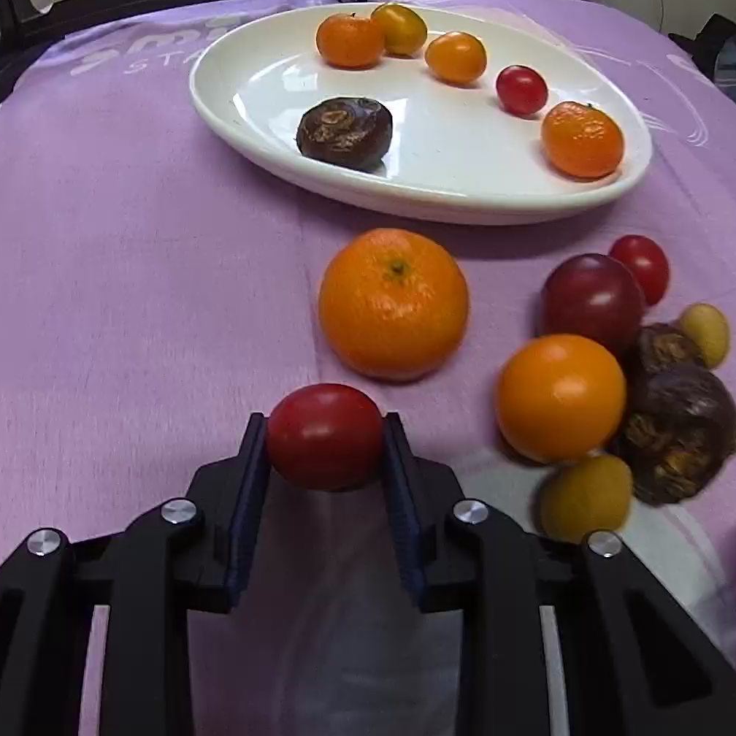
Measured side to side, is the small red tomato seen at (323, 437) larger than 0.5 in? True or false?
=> True
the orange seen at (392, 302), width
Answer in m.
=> Around 0.043 m
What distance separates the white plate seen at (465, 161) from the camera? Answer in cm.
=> Around 19.9 cm
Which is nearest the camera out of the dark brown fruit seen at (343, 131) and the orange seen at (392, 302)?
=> The orange
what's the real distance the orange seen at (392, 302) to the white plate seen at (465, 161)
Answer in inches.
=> Around 4.7 in
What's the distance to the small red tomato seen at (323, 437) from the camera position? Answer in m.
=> Around 0.103 m
